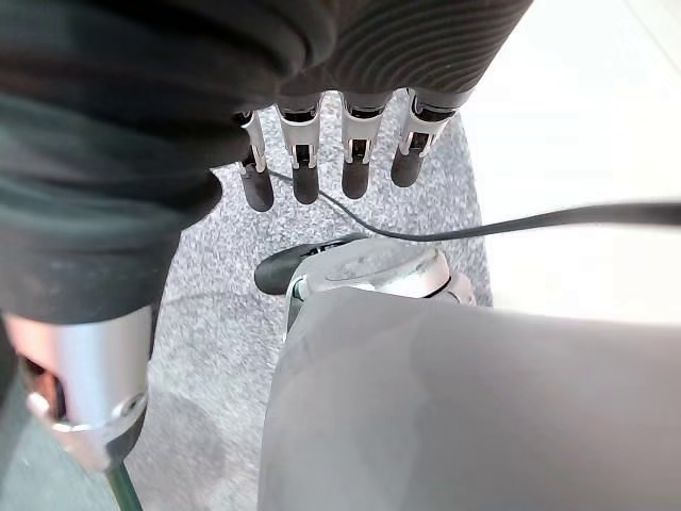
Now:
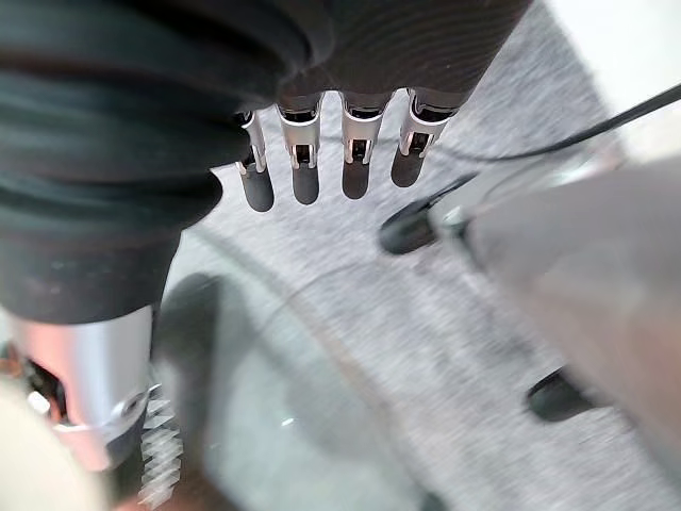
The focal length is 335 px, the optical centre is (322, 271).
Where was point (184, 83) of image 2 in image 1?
on the gripper
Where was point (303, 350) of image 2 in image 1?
hidden
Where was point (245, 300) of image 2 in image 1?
hidden
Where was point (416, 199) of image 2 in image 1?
[306, 242]
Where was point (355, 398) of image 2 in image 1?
[187, 443]
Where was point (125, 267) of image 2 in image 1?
on the gripper
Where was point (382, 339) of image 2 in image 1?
[235, 380]
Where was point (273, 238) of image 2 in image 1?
hidden
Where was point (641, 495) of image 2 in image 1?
out of view
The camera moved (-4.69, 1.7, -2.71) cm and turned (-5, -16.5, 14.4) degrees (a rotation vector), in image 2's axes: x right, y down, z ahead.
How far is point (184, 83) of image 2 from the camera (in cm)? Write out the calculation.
Same point in image 1: it moves with the camera, so can't triangulate
Depth by eye: about 4.2 cm
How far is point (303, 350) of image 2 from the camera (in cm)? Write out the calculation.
Same point in image 1: hidden, so can't triangulate
Depth by eye: about 64.8 cm
